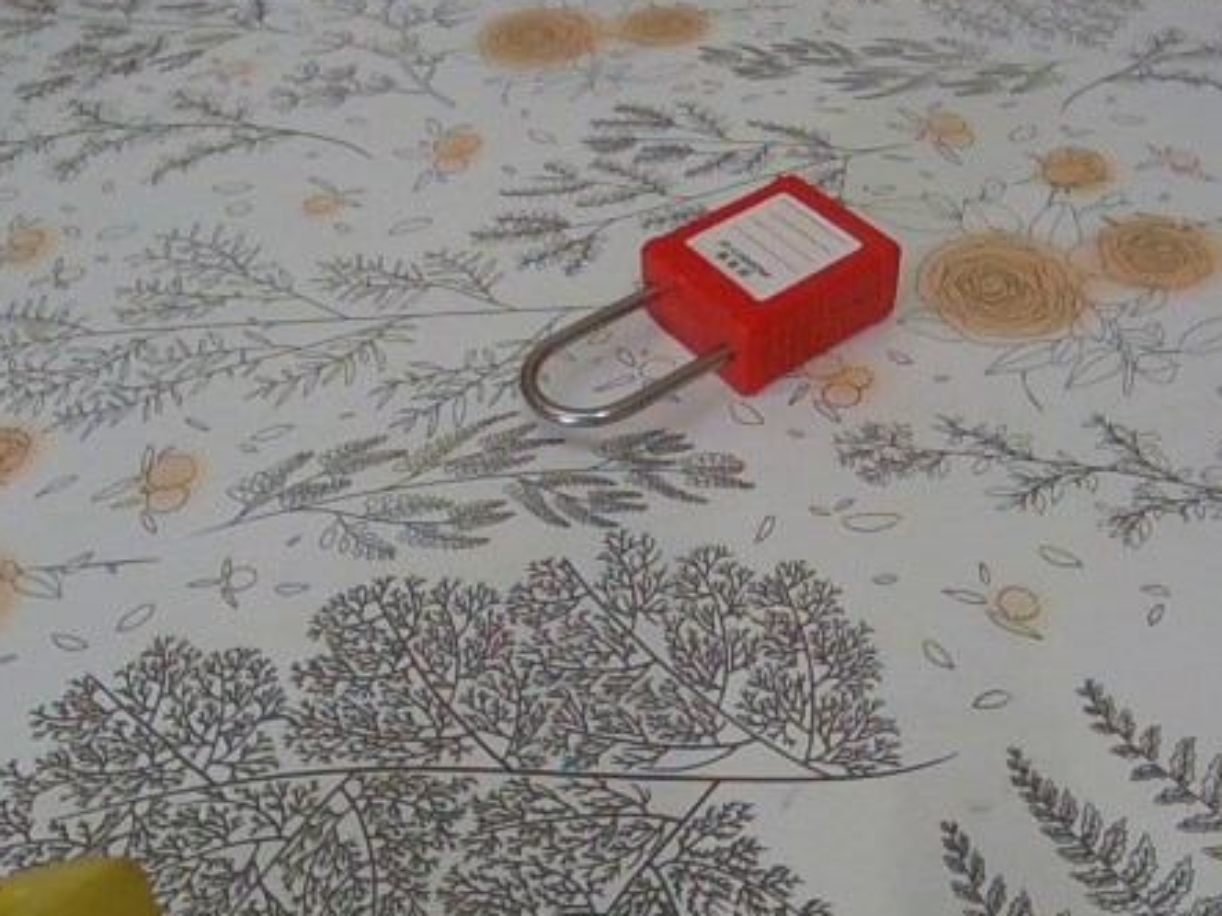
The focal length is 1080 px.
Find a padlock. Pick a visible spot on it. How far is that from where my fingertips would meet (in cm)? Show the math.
Where the fingertips would meet: pixel (697, 903), depth: about 9.3 cm
Padlock: pixel (770, 280), depth: about 23.2 cm
Forward = object depth - fingertip depth = 23.2 - 9.3 = 13.9 cm
Right of the fingertips: about 1.8 cm
Down from the fingertips: about -8.1 cm
Distance = sqrt(forward^2 + right^2 + down^2) = sqrt(13.9^2 + 1.8^2 + (-8.1)^2) = 16.2 cm
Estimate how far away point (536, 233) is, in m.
0.279
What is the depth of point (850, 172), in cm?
29.2
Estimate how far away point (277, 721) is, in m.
0.189
